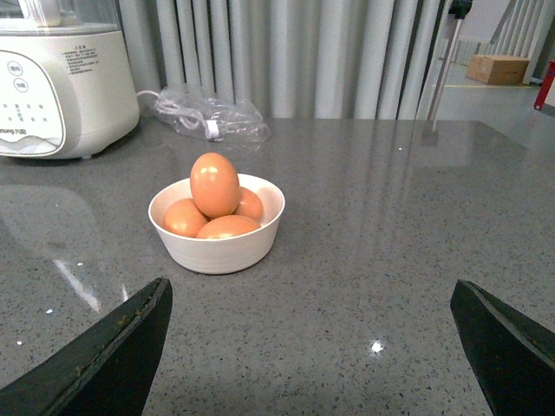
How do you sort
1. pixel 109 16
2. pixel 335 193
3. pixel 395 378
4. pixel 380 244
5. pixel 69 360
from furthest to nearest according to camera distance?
pixel 109 16 > pixel 335 193 > pixel 380 244 > pixel 395 378 > pixel 69 360

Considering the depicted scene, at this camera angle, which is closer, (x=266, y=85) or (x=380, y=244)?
(x=380, y=244)

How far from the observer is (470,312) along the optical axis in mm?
92

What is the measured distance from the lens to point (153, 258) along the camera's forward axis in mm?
314

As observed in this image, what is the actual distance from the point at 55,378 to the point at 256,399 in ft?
0.53

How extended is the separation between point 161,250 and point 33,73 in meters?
0.29

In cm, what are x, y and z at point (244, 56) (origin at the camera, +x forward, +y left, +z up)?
(66.0, 6.4, 29.9)

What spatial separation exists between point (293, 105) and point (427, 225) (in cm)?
45.2

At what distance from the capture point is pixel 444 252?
0.33m

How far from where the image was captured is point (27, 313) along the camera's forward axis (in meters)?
0.26

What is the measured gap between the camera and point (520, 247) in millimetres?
333

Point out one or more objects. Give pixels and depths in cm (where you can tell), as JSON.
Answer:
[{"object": "cable", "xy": [212, 132]}, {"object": "top egg", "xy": [215, 184], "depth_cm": 28.9}, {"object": "bowl", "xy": [217, 247], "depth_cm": 26.4}]

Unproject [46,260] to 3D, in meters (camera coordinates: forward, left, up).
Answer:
(0.311, 0.211, -0.044)

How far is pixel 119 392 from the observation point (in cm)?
7.5

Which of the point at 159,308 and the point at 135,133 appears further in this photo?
the point at 135,133

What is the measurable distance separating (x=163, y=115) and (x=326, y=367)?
587 mm

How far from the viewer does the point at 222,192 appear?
291 millimetres

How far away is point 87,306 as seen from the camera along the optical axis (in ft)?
0.86
